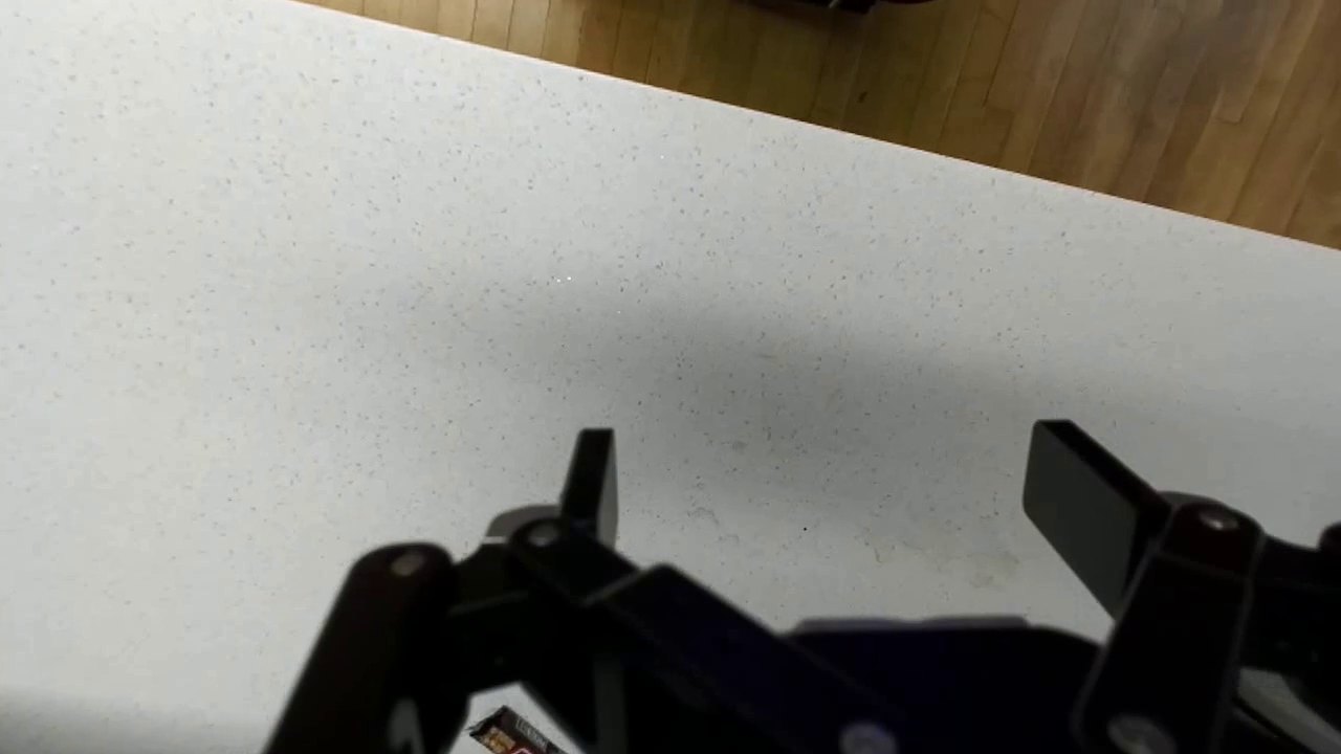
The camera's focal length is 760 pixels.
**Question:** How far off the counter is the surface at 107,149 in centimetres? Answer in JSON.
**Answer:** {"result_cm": 0.0}

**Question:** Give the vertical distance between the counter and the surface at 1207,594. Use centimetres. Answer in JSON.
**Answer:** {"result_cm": 44.7}

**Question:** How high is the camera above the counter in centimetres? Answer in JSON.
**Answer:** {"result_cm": 51.8}

